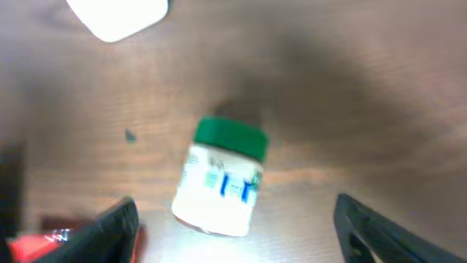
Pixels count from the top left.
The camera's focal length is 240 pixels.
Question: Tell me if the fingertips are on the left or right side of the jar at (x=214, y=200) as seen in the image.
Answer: right

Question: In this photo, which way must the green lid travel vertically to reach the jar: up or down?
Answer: down

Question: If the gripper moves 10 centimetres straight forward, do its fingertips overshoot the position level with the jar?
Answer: yes

